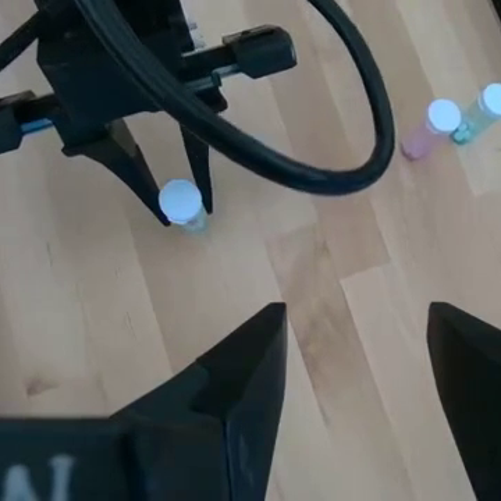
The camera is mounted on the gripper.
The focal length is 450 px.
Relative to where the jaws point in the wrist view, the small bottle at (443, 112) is 3cm up.
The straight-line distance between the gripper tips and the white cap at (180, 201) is 20cm.
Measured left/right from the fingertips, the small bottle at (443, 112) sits 9cm to the right.
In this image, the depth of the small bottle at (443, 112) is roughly 33cm.
